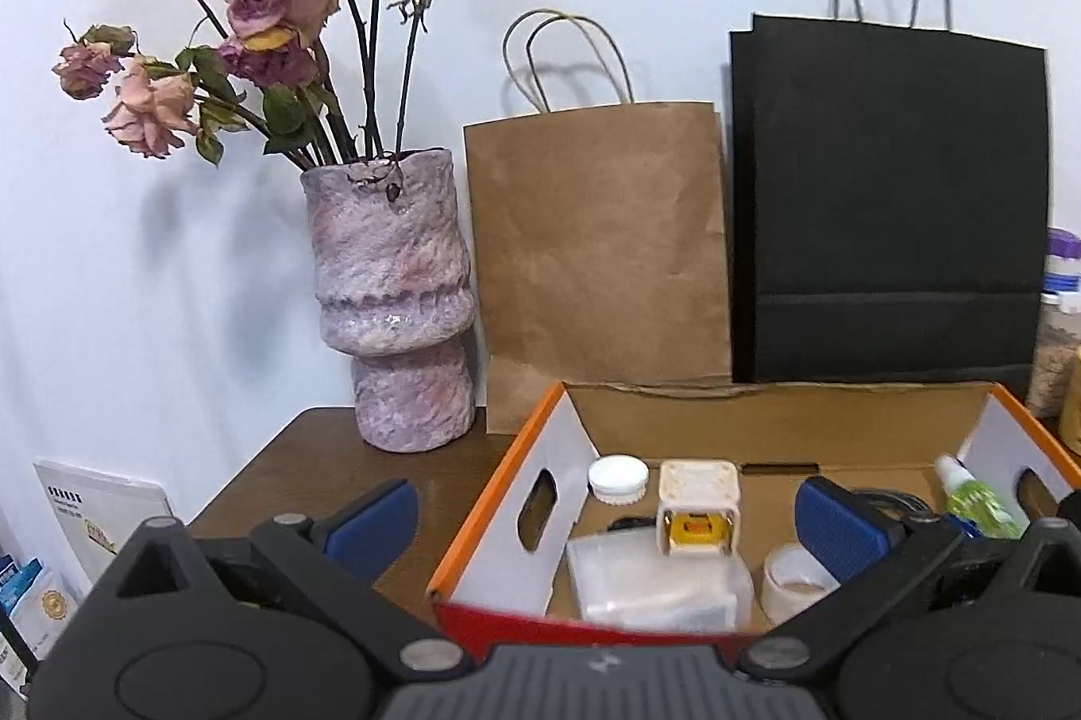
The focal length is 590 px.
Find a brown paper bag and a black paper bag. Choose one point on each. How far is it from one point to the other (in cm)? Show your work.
Brown paper bag: pixel (595, 209), depth ≈ 45.2 cm
Black paper bag: pixel (890, 155), depth ≈ 37.7 cm
Difference in the image plane ≈ 21.5 cm
Depth difference = 45.2 − 37.7 = 7.5 cm
Straight-line distance = √(difference in the image plane² + depth difference²) = √(21.5² + 7.5²) = 22.8 cm
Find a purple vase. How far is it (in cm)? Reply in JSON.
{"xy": [392, 263], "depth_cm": 41.2}
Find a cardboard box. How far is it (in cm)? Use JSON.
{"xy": [498, 589], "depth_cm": 26.5}
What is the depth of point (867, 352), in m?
0.419
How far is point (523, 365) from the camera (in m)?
0.503
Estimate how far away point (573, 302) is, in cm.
47.1
